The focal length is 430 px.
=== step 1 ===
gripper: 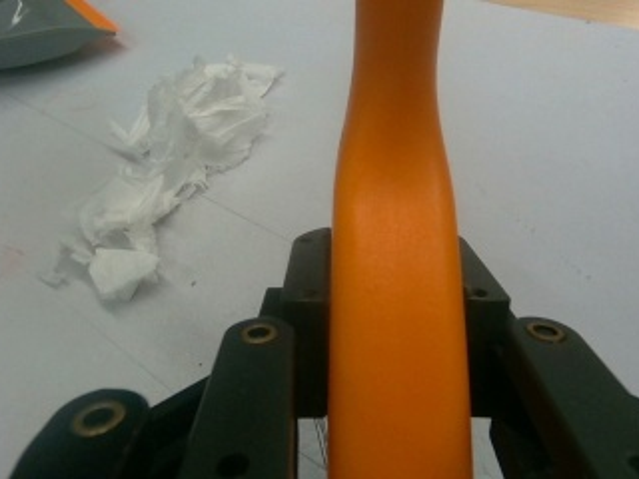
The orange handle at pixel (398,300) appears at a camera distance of 7.4 centimeters.
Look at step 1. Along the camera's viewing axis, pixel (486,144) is 26.3 centimeters out.
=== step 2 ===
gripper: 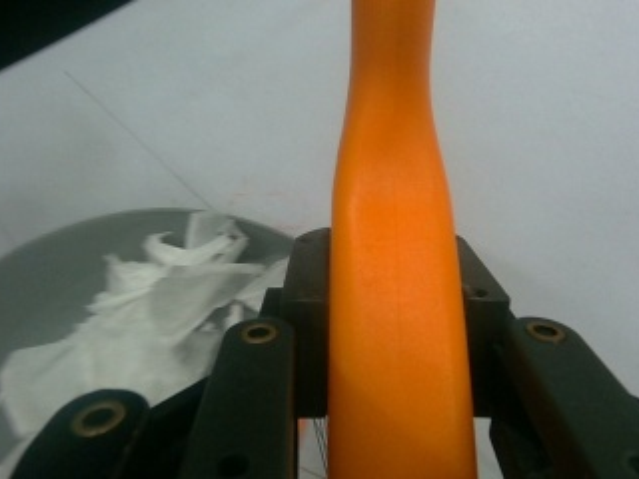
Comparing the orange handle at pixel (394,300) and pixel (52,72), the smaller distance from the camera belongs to the orange handle at pixel (394,300).
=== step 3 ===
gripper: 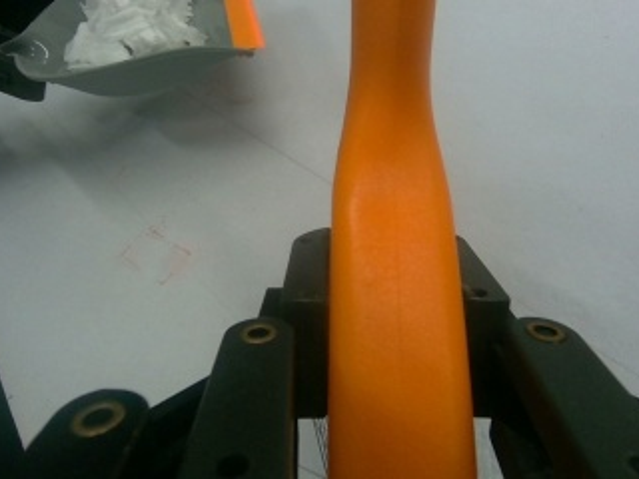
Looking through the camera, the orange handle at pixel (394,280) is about 7.6 centimeters away.
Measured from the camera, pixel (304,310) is 7.8 centimeters away.
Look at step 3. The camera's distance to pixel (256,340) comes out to 7.2 centimeters.
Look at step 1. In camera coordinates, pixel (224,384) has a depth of 6.1 centimeters.
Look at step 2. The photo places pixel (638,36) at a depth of 25.1 centimeters.
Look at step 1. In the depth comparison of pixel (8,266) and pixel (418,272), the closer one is pixel (418,272).
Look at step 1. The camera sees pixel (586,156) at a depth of 24.6 centimeters.
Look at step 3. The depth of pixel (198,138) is 31.3 centimeters.
